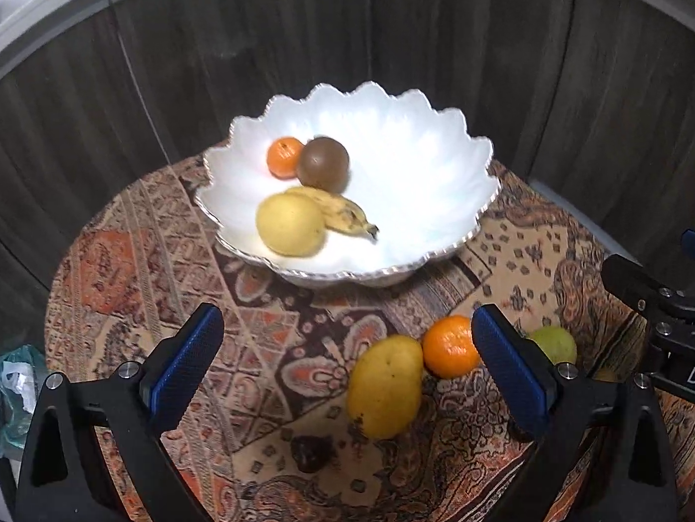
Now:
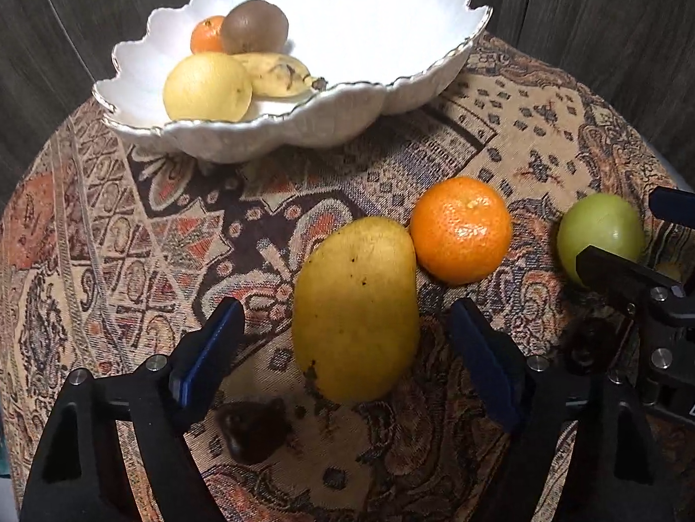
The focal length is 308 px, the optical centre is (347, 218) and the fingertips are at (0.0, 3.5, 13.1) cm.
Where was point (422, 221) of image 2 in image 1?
[430, 342]
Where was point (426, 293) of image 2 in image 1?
[427, 381]
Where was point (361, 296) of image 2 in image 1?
[390, 382]
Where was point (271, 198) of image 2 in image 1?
[333, 309]
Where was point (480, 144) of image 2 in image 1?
[478, 282]
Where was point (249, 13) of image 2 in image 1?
[322, 154]
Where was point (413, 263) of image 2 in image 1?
[421, 365]
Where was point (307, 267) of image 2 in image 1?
[359, 363]
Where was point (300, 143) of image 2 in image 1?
[360, 283]
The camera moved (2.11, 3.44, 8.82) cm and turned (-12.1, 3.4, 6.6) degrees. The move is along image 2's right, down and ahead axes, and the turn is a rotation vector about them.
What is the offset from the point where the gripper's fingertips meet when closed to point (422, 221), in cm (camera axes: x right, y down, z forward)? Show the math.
Same point in image 1: (430, 342)
Lens distortion: too large to triangulate
Depth by eye ≈ 12.1 cm
Right of the camera = (x − centre x) × depth / focal length = (422 − 347) × 12.1 / 308 = 2.9 cm
Down from the camera = (y − centre y) × depth / focal length = (221 − 218) × 12.1 / 308 = 0.1 cm
Offset = (right, down, depth) − fingertips = (2.9, 0.1, 12.1) − (0.0, 3.5, 13.1) = (2.9, -3.4, -1.0) cm
Between the fingers? no
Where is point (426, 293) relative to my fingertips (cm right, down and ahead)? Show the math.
Same point in image 1: (427, 381)
Lens distortion: too large to triangulate
Depth by eye ≈ 13.3 cm
Right of the camera ≈ 3.6 cm
Down from the camera ≈ 3.4 cm
Offset = (right, down, depth) − fingertips = (3.6, 3.4, 13.3) − (0.0, 3.5, 13.1) = (3.6, -0.1, 0.2) cm
Between the fingers? maybe
